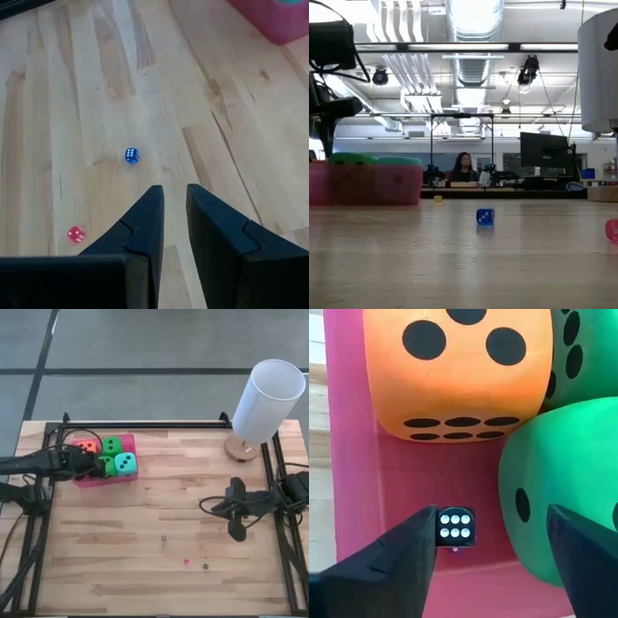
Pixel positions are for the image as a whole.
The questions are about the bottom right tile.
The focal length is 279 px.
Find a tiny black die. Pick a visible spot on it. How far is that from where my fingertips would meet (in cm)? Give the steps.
Where the fingertips would meet: pixel (496, 514), depth ≈ 11.0 cm
Tiny black die: pixel (457, 526), depth ≈ 9.9 cm
Forward = object depth − fingertip depth = 9.9 − 11.0 = -1.1 cm
Right of the fingertips ≈ -1.5 cm
Down from the fingertips ≈ 0.2 cm
Distance = √(forward² + right² + down²) = √((-1.1)² + (-1.5)² + 0.2²) = 1.9 cm
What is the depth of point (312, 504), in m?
0.17
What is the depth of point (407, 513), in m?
0.18
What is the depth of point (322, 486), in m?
0.17
